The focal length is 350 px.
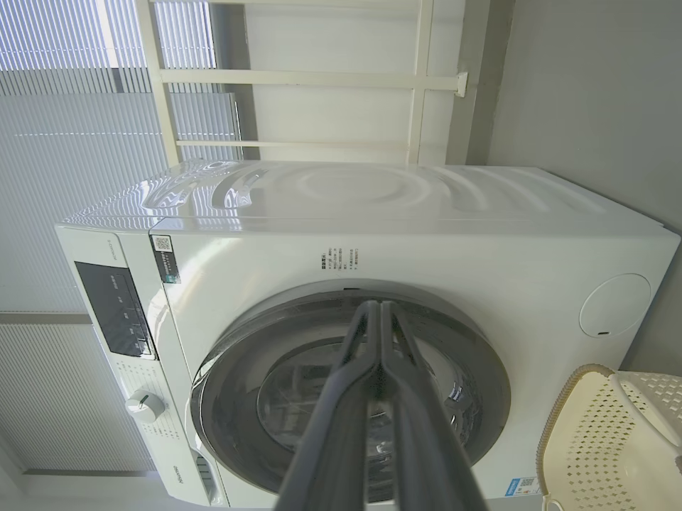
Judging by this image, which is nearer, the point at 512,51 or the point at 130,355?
the point at 130,355

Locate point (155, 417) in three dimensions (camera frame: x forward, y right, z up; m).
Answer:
(0.524, -0.271, -0.238)

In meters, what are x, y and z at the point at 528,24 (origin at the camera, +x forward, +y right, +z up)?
(0.828, 0.476, 0.588)

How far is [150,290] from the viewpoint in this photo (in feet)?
1.477

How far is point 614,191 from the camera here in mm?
549

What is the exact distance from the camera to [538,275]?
0.428 m

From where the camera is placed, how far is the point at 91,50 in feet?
3.378

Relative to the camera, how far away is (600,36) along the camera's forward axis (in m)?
0.576

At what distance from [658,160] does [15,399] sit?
238.9 centimetres

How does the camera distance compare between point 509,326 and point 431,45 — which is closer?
point 509,326

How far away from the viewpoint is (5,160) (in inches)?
45.93

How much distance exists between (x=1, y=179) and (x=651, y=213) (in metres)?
1.758

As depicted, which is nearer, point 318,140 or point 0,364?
point 318,140

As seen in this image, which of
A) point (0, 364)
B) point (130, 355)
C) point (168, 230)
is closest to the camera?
point (168, 230)

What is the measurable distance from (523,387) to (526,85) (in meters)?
0.751

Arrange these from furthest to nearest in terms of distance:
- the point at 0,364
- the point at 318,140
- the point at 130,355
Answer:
the point at 0,364, the point at 318,140, the point at 130,355

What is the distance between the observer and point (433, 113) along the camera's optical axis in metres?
1.103

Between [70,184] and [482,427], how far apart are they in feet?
4.625

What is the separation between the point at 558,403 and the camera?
51.9 cm

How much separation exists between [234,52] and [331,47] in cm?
28.6

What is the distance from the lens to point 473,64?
97.0 centimetres

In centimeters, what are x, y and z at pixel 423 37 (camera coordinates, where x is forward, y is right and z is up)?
(95.1, 23.1, 61.5)

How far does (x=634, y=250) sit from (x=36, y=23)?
60.80 inches
